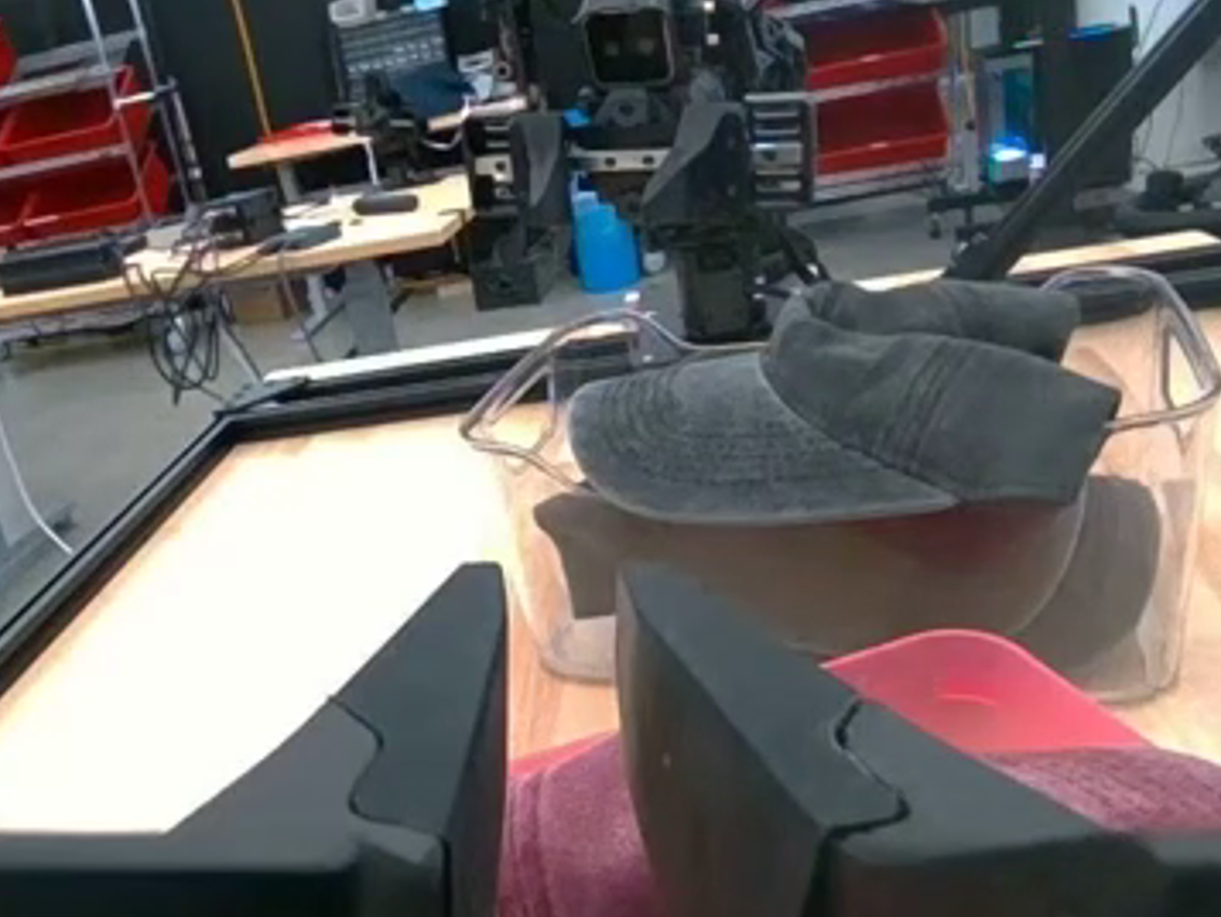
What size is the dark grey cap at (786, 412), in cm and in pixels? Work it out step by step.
True span ≈ 18.0 cm
Endpoints: (572, 412), (1113, 412)
Apparent span = 1113 - 572 = 541 px
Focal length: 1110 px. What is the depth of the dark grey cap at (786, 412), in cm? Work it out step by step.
Depth = focal length * true span / apparent span = 1110 * 18.0 / 541 = 36.9 cm
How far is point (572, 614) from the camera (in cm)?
44.8
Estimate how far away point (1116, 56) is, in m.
3.413
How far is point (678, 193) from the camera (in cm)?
54.7
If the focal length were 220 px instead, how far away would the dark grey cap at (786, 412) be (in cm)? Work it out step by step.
Depth = focal length * true span / apparent span = 220 * 18.0 / 541 = 7.3 cm
